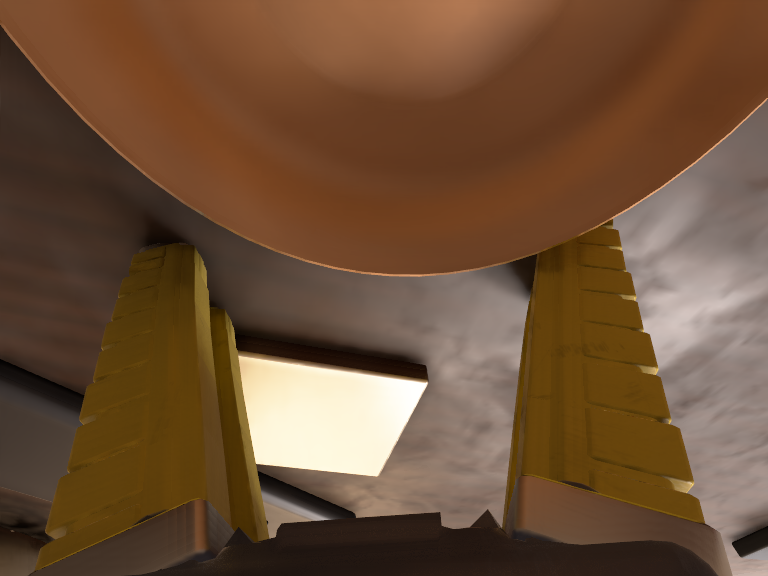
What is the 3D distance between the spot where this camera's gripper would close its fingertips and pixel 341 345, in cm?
4.1

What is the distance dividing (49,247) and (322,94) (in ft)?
0.368

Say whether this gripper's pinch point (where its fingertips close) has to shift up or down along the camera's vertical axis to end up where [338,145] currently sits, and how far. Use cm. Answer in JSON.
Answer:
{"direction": "up", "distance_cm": 3.3}

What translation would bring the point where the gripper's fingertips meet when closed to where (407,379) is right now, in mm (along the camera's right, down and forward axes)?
(14, 48, 19)

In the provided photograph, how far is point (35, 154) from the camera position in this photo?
0.112 meters

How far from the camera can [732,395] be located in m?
0.196

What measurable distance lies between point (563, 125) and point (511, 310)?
0.076 metres

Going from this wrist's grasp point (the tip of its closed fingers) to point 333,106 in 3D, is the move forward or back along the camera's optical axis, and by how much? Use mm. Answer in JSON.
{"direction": "back", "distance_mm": 44}

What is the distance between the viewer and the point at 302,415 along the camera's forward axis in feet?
0.589

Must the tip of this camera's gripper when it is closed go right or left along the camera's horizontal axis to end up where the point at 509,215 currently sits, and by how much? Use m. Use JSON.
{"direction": "right", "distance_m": 0.038}

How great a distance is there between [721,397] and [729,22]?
0.195m

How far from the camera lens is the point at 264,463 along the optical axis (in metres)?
0.206

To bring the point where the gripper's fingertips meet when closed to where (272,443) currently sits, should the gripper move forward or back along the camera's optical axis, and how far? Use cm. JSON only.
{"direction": "forward", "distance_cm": 4.7}

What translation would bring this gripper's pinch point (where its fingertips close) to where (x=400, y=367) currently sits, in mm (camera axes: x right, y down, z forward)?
(11, 44, 23)

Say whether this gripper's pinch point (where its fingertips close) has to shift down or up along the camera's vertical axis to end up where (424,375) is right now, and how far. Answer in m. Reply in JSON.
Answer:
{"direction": "down", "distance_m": 0.047}

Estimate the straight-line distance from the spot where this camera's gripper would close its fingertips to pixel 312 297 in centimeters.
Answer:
2.7

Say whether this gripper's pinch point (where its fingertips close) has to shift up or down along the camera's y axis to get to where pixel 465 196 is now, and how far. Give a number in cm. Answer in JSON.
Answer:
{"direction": "up", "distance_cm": 1.9}

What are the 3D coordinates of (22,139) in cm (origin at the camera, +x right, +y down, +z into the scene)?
(-10.6, -4.3, 10.9)

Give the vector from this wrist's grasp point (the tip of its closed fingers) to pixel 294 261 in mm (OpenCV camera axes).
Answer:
(-29, -2, -9)

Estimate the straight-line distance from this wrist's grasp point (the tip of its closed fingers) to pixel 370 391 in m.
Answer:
0.059
